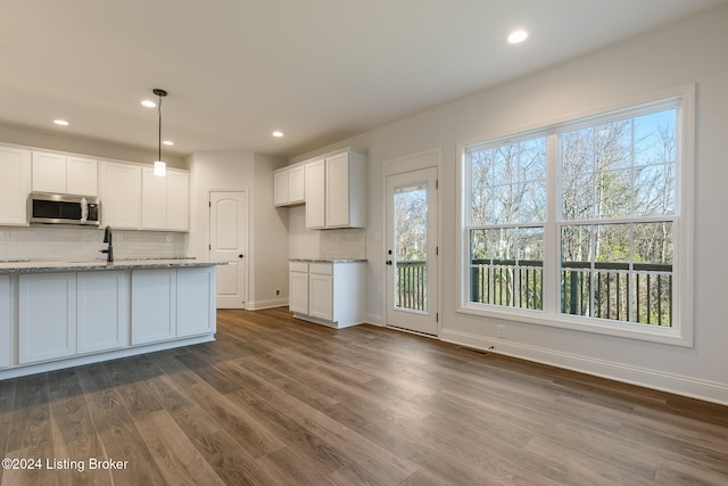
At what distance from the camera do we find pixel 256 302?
19.6ft

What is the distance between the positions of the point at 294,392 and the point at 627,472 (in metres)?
2.02

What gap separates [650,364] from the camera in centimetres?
267

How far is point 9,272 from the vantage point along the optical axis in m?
2.72

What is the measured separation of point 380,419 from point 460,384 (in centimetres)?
86

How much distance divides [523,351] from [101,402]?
3518 mm

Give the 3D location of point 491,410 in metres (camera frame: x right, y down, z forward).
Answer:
(0.85, 1.11, 2.29)

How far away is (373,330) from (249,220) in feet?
9.87

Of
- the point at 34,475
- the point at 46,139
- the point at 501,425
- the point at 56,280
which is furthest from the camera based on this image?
the point at 46,139

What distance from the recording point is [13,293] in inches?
113

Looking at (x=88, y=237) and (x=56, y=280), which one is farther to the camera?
(x=88, y=237)

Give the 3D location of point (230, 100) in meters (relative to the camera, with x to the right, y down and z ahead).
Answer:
(-1.52, -1.62, 3.94)

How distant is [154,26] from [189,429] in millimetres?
2838

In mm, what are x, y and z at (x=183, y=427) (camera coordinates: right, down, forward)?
(-1088, 1112, 2090)

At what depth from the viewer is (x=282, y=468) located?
171 cm

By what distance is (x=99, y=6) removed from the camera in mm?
2375

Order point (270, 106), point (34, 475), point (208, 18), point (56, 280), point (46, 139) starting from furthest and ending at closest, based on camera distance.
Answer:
point (46, 139) > point (270, 106) > point (56, 280) > point (208, 18) > point (34, 475)

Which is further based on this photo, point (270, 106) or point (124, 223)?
point (124, 223)

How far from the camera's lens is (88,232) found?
545cm

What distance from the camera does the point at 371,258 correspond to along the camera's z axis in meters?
4.95

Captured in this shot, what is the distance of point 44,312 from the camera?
9.81 ft

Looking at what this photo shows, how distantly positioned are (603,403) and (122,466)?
2943mm
